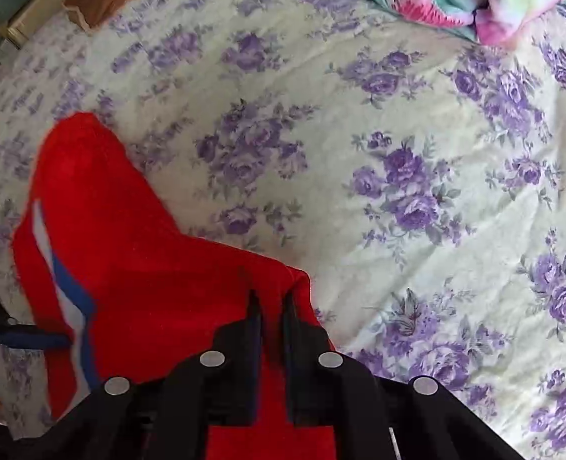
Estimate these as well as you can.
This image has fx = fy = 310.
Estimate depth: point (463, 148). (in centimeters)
13.9 centimetres
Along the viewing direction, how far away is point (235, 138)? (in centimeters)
18.3 centimetres
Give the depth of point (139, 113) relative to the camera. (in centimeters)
22.6 centimetres
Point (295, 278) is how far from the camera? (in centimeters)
13.1 centimetres
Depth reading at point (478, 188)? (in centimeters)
13.4 centimetres
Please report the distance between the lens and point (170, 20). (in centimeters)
26.1 centimetres
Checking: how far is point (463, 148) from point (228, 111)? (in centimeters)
14.8 centimetres
